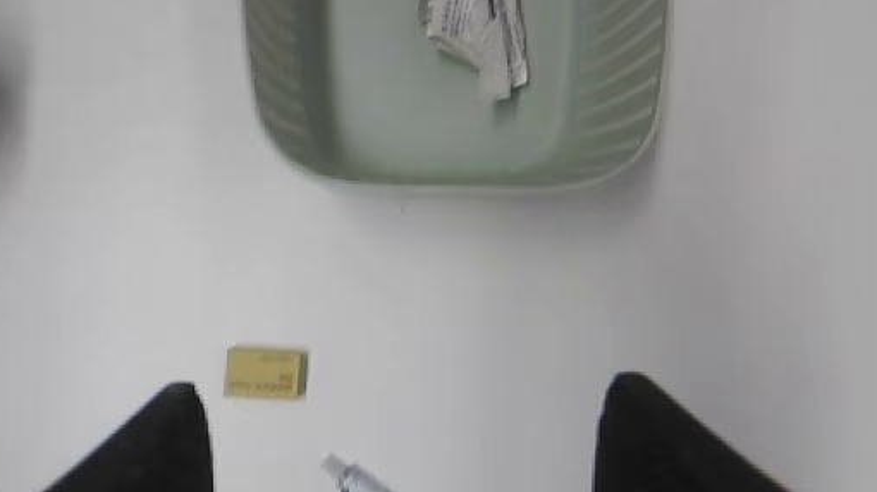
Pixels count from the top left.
Input: Placing a thin print of this photo face down on a lightbox and looking down through the paper, which side would the yellow eraser appear on: right or left?
Output: Right
Input: When the gripper slides sideways to push the yellow eraser, which side of the gripper leads, left or right, from the camera's view?
Output: Left
